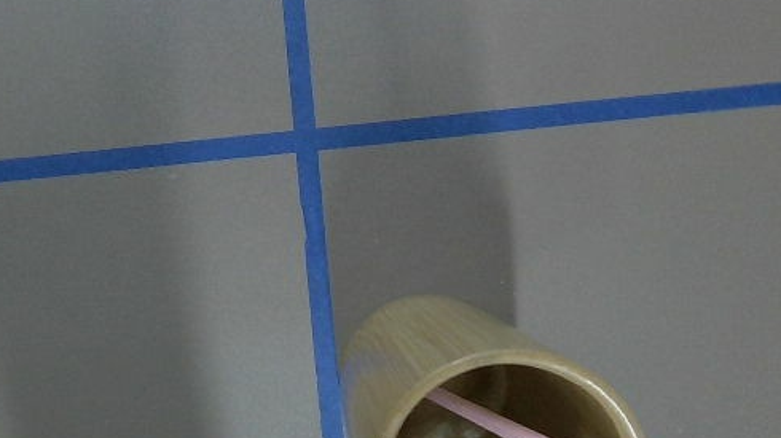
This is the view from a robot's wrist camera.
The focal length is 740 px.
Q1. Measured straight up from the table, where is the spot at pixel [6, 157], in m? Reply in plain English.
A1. The spot at pixel [6, 157] is 0.000 m above the table.

